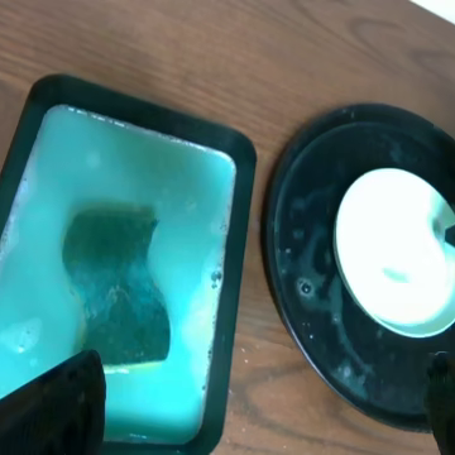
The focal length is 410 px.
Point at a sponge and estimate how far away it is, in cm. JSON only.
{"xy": [116, 285], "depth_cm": 32.6}
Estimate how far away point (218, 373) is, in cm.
34.0
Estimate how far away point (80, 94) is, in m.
0.34
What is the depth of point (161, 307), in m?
0.34
